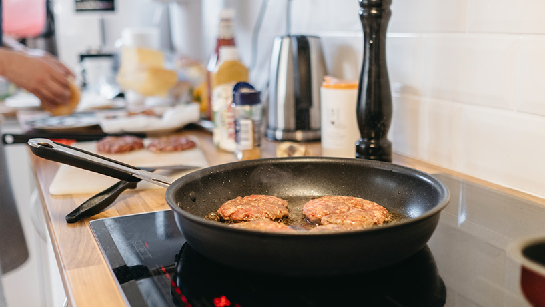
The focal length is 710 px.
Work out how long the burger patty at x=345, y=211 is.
0.103 meters
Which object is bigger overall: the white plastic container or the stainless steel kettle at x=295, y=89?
The stainless steel kettle
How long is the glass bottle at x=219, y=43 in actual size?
0.220 meters
